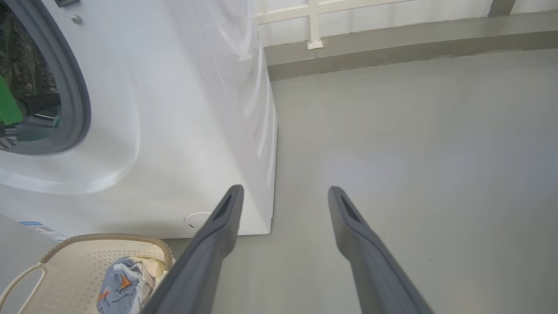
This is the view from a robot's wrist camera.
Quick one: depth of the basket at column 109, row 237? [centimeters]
36.9
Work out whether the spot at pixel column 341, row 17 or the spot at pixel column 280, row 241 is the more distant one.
spot at pixel column 341, row 17
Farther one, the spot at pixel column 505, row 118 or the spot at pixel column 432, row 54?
spot at pixel column 432, row 54
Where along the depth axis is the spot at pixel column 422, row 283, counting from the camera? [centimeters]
34.2
